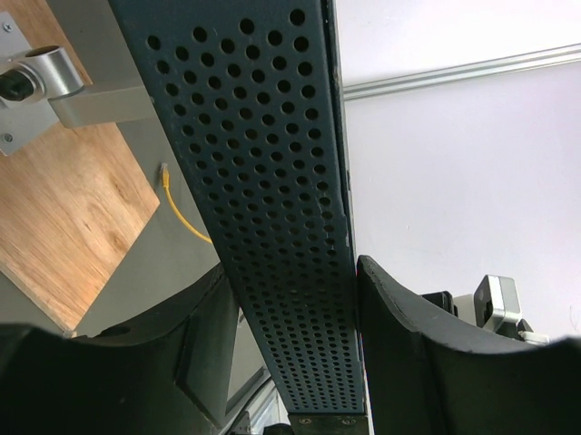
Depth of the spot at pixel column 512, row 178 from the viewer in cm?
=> 86.2 cm
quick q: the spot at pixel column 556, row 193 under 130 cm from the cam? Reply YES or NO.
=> YES
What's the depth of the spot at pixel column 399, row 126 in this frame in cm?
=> 92.1 cm
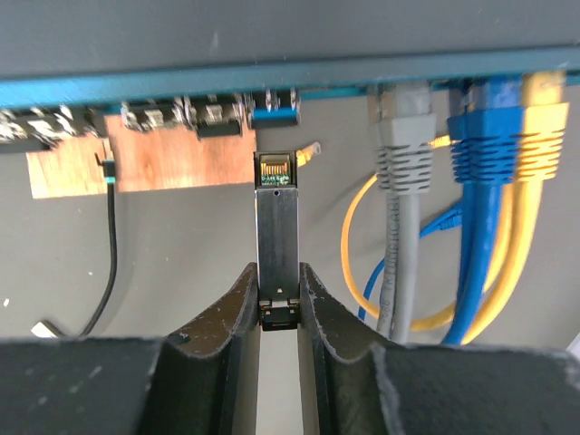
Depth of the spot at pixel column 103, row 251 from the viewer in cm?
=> 36.6 cm
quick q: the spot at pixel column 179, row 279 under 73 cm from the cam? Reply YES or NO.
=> YES
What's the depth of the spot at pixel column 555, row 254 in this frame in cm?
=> 42.0 cm
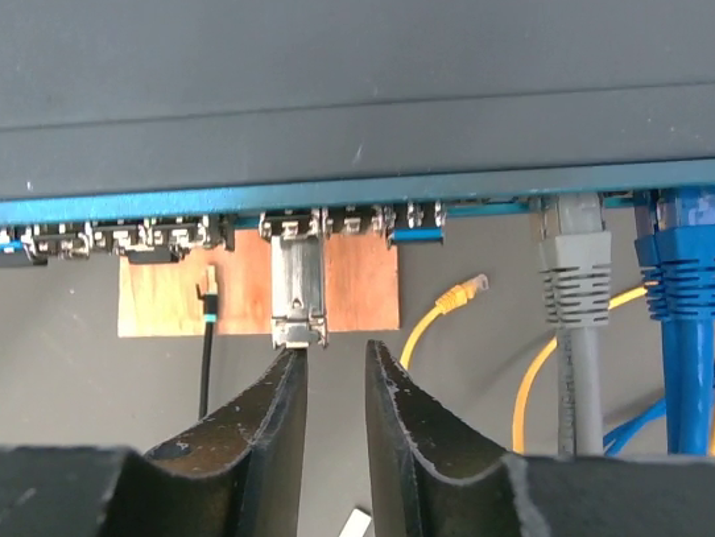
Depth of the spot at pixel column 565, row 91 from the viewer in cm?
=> 11.0 cm
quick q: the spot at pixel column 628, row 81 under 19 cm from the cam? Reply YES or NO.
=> YES
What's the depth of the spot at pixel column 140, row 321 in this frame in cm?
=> 40.5 cm
